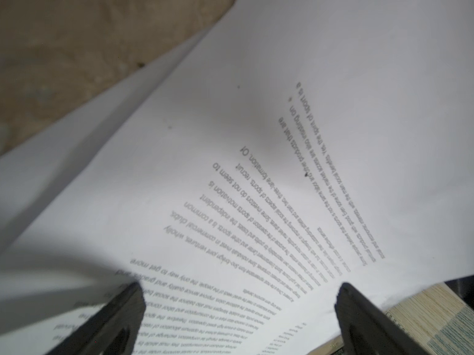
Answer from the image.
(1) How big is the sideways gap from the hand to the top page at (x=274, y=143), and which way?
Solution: right: 0.013 m
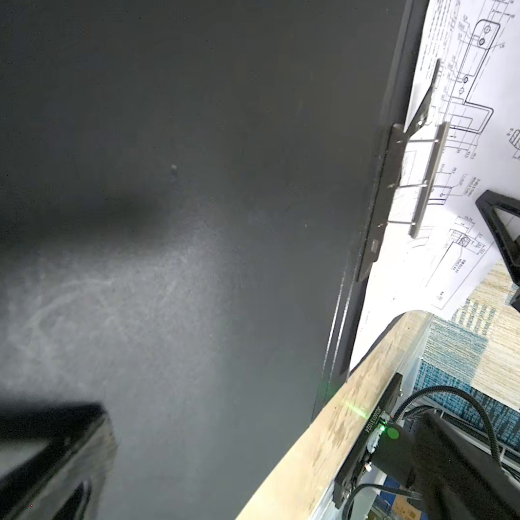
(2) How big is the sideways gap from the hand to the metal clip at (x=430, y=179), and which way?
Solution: right: 0.128 m
